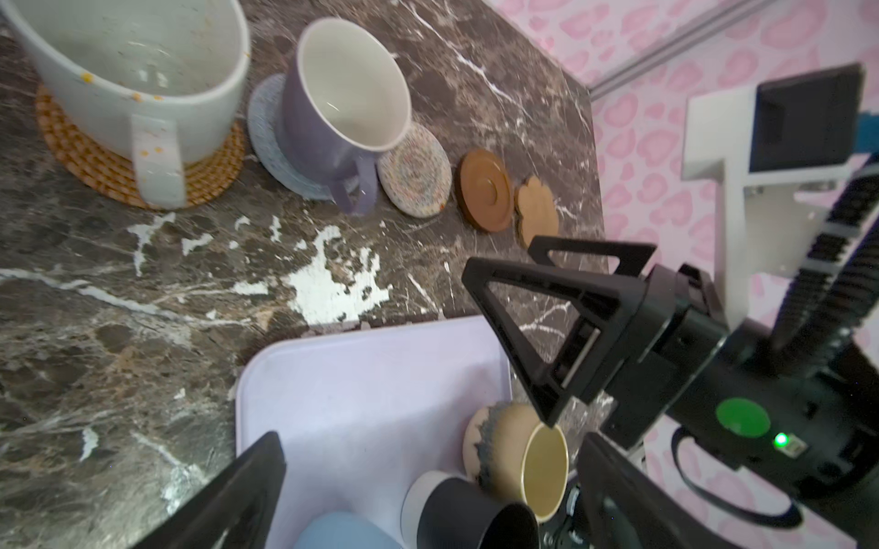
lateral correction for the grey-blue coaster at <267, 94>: Left.
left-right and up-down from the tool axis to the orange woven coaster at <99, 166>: Left: 0.206 metres / up: 0.058 metres.
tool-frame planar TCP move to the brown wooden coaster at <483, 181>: Right: 0.082 metres / up: 0.004 metres.
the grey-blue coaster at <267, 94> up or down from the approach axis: Up.
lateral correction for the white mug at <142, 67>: Left.
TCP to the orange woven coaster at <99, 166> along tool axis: 0.144 metres.
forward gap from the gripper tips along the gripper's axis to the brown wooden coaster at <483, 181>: 0.372 metres.
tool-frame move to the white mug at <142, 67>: Left: 0.192 metres / up: 0.112 metres / forward: 0.187 metres.
